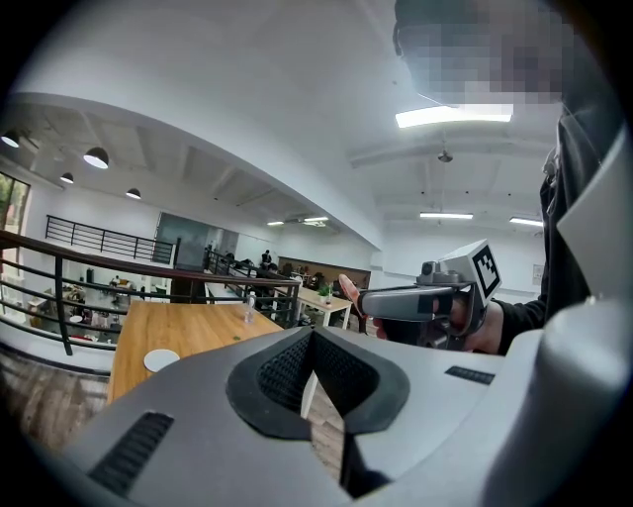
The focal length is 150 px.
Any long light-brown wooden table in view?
Yes.
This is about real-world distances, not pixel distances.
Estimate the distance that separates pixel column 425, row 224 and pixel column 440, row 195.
1.09 m.
